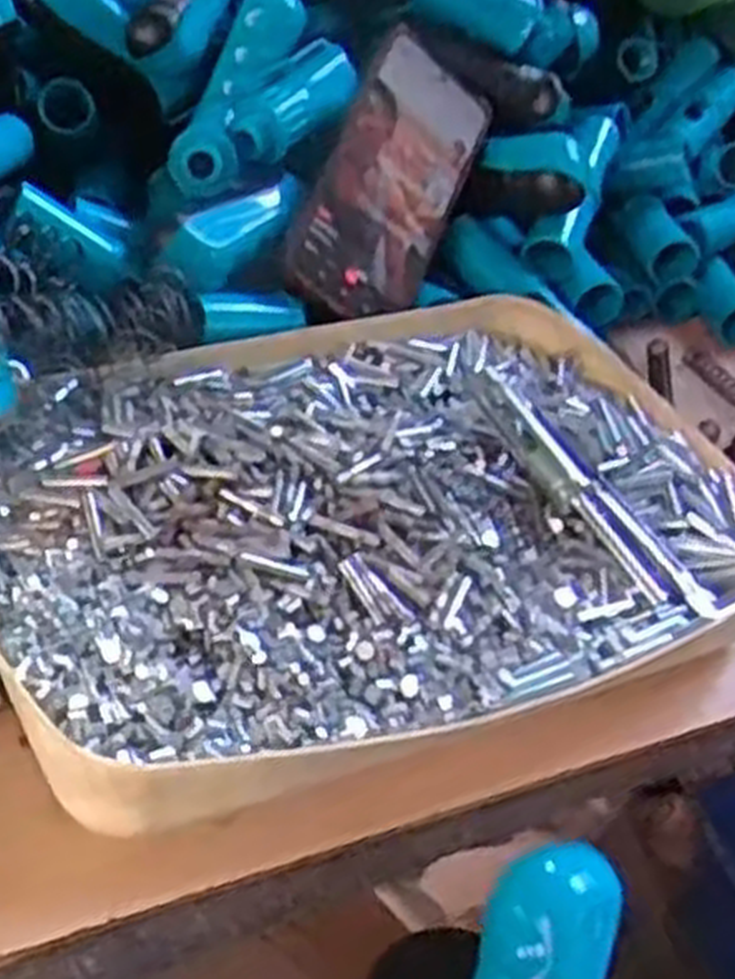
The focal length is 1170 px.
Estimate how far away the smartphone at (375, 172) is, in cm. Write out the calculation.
Opposite edges: (447, 70), (329, 313)
Physical size across the view ≈ 14.0 cm
Size in the image = √((447 − 329)² + (313 − 70)²) = 270 px
Depth = focal length × physical size ÷ size in the image = 1170 × 14.0 ÷ 270 = 60.7 cm
